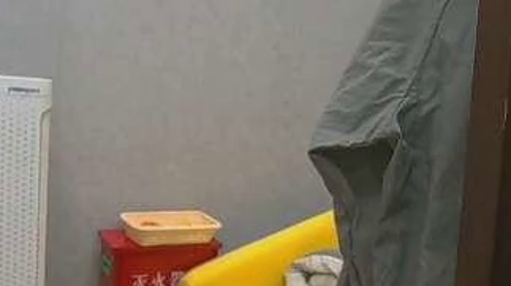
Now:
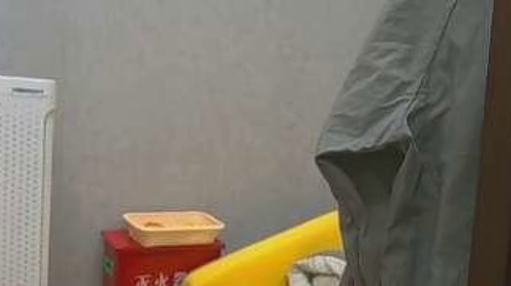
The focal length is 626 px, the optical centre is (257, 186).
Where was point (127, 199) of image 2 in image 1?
[124, 199]
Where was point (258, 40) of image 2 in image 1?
[255, 39]
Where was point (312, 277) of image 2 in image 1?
[309, 276]
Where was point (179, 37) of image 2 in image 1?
[176, 36]
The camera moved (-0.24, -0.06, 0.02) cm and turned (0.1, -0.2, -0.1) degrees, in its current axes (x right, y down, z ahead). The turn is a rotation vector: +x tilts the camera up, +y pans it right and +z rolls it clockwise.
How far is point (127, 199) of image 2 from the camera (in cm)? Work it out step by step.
Match in image 1: (124, 199)
Lens distortion: small
Without the rotation = (124, 199) rotated by (-0.1, 0.2, 0.1) degrees = (126, 200)
Shift in x = 126 - 127 = -1 px, too small to triangulate
Depth: about 208.9 cm
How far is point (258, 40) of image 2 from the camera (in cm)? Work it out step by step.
Match in image 1: (255, 39)
Lens distortion: small
Without the rotation = (255, 39) rotated by (-0.1, 0.2, 0.1) degrees = (257, 40)
Shift in x = 257 - 258 = -1 px, too small to triangulate
Depth: about 220.1 cm
